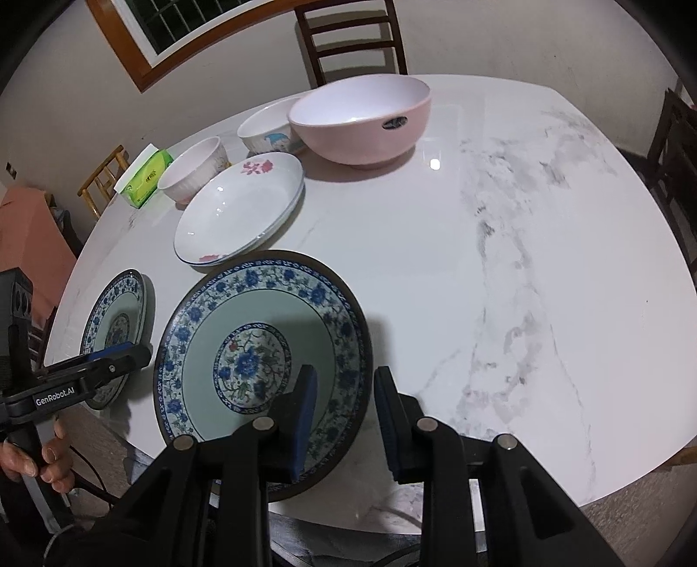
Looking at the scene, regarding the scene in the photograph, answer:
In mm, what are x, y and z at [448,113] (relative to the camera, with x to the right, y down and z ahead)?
(156, -281, 306)

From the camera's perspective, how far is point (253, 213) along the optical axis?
288 millimetres

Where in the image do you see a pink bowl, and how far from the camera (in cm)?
(361, 122), 18.2 cm

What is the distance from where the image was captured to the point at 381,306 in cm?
19.8

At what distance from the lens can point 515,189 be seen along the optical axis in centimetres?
21.7

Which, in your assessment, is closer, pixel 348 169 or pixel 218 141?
pixel 348 169

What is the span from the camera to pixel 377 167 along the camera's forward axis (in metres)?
0.267

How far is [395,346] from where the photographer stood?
18.2 centimetres

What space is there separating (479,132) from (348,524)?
0.437m

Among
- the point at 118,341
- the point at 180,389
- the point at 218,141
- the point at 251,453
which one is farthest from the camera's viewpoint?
the point at 218,141

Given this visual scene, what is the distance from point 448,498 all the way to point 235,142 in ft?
1.843

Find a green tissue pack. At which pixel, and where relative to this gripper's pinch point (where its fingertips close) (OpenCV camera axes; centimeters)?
(145, 179), offset (-42.6, -29.9, 28.2)

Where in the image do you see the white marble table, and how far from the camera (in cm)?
[522,261], 18.4 cm

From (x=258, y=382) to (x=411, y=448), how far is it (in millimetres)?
147

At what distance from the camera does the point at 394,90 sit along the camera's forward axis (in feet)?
0.797

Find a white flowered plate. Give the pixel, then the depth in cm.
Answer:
[239,209], 30.1 cm

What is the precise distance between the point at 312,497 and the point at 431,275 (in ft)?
0.608

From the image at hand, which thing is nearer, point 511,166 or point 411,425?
point 411,425

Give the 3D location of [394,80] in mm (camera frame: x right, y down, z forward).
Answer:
(60, -263, 234)

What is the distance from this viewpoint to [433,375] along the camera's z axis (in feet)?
0.546

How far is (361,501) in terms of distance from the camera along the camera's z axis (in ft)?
0.458
